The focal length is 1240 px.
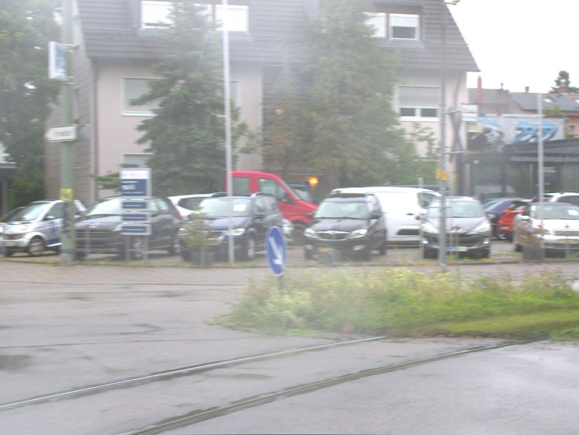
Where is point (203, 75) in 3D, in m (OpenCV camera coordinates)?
(-2.89, -4.76, 41.76)

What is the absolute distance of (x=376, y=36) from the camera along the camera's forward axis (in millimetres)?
46634

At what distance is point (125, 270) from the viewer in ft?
86.5

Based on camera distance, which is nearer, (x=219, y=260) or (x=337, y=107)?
(x=219, y=260)

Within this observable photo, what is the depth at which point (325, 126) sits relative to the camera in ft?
160

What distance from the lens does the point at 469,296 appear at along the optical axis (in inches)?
632

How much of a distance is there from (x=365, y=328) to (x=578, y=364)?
306 cm

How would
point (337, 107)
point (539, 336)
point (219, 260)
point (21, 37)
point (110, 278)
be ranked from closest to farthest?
point (539, 336)
point (110, 278)
point (219, 260)
point (21, 37)
point (337, 107)

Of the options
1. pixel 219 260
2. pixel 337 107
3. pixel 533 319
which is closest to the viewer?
pixel 533 319

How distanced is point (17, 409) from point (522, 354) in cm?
530

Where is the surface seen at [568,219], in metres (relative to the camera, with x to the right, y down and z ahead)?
(7.11, 0.06, 31.68)

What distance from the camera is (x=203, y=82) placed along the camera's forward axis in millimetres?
43407

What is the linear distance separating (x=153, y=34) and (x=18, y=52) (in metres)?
7.49

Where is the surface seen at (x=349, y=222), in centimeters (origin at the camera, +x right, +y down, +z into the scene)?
(144, 13, 2978)

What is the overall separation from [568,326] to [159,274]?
42.1 feet

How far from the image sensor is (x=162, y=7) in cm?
4780

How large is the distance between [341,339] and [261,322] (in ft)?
4.68

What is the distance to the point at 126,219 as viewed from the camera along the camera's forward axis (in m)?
30.0

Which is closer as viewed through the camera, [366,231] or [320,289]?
[320,289]

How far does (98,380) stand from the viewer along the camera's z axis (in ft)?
33.3

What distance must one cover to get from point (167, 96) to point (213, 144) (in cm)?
260

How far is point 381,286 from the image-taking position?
50.1ft

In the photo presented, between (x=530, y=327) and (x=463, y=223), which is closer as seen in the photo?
(x=530, y=327)
